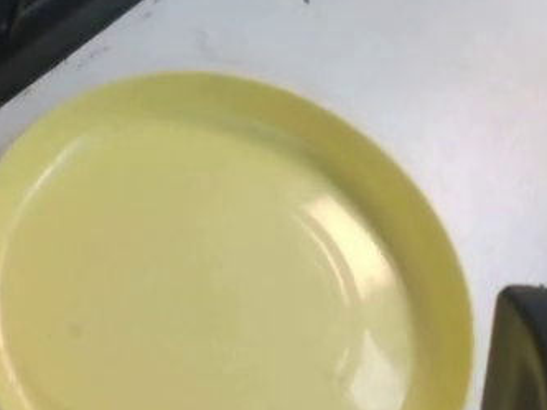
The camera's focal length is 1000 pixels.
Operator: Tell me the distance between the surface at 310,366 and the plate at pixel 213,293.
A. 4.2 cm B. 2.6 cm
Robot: A
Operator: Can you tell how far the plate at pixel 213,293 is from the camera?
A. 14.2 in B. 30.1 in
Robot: A
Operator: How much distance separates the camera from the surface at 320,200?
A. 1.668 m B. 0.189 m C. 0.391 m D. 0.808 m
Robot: C
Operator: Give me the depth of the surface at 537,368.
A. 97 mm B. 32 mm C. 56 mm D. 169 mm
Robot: A
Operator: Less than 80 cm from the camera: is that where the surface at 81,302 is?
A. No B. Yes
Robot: B
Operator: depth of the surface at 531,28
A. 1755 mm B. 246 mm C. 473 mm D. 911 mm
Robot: C
